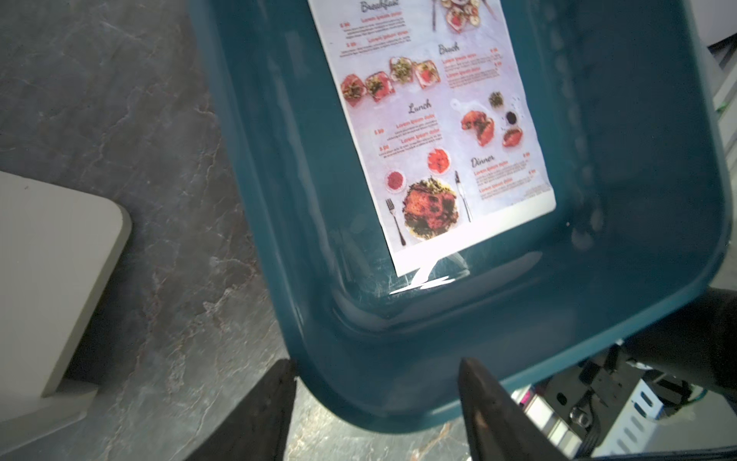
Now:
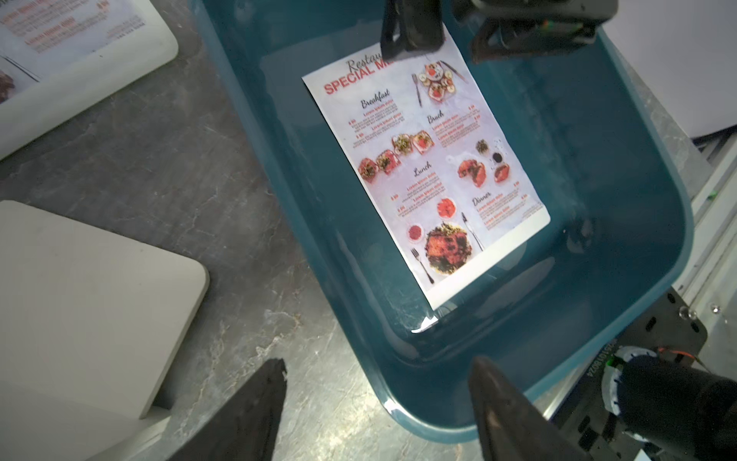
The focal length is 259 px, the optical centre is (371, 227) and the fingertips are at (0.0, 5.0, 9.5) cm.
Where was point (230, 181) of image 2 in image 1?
[146, 96]
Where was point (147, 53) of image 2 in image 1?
out of view
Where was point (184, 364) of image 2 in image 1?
[110, 328]
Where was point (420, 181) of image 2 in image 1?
[414, 120]
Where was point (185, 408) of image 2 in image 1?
[119, 381]
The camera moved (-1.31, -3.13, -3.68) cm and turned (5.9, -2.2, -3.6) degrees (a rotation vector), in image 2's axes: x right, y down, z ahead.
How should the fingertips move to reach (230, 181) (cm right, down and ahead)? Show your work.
In image 1: (146, 96)
Lens distortion: small
With the camera's turn undone = (146, 96) rotated by (-5.9, 2.2, 3.6) degrees = (180, 119)
Disparity in y = 119 - 181 = -62 px
Pixels from centre = 119 - 227 = -108 px
Depth = (focal length * move down - pixels from centre * move ahead) / disparity = (259 * (-3.13) - (-108) * (-3.68)) / (-62) = (-810.67 - 397.44) / (-62) = -1208.11 / (-62) = 19.5 cm
Right of the camera: about -10.6 cm
Down from the camera: about -3.2 cm
Offset = (right, down, depth) - fingertips = (-10.6, -3.2, 19.5) - (0.0, 5.0, 9.5) = (-10.6, -8.2, 10.0) cm
If I closed now, would that point be between the fingertips? no
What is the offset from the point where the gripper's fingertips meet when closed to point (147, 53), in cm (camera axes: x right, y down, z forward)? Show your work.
In image 1: out of view, so can't triangulate
Estimated depth: about 19.3 cm
Right of the camera: about -16.8 cm
Down from the camera: about -12.2 cm
Offset = (right, down, depth) - fingertips = (-16.8, -12.2, 19.3) - (0.0, 5.0, 9.5) = (-16.8, -17.2, 9.8) cm
If I closed now, would that point be between the fingertips? no
